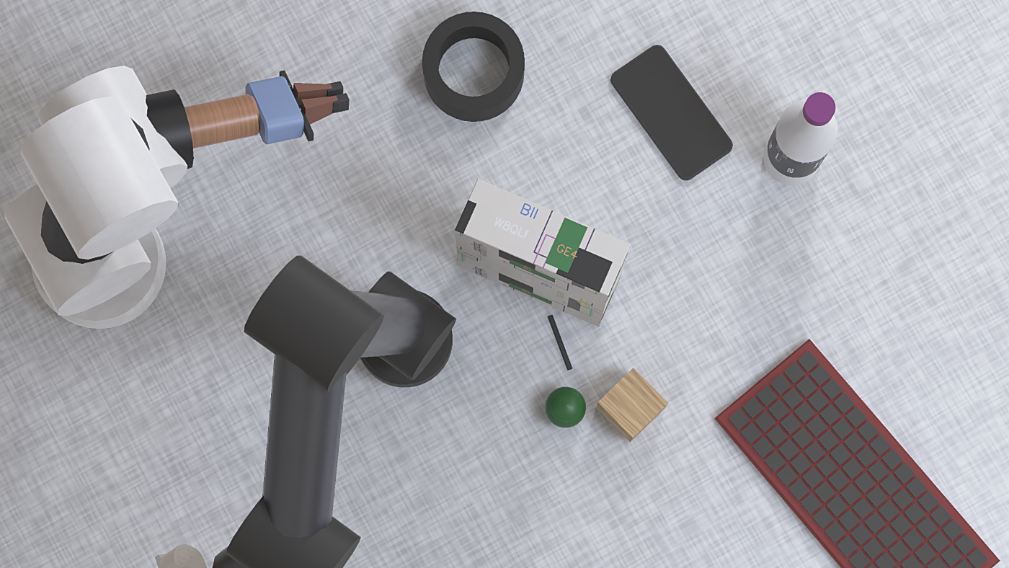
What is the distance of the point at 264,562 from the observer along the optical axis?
6.430ft

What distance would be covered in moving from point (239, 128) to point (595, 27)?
1.410ft

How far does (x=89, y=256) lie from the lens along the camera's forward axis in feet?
7.28

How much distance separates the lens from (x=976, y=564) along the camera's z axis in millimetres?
2453

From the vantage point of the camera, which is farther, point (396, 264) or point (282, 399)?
point (396, 264)

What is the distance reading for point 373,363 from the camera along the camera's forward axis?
2467 mm

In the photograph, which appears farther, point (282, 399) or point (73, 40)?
point (73, 40)

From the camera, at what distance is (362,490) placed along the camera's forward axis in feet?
8.14

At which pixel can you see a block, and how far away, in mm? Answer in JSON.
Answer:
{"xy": [631, 404], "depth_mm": 2445}

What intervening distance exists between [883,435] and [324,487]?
0.76 m

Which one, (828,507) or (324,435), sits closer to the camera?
(324,435)

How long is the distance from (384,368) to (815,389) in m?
0.45

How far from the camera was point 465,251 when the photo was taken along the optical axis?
7.884ft

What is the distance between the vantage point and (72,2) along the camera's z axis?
8.414 feet

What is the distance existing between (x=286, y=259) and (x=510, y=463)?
0.32 meters

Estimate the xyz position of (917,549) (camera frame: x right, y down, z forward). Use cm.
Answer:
(42.6, 27.4, 245.6)

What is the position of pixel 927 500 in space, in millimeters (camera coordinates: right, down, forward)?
(438, 224, 2464)

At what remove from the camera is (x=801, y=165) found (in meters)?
2.43
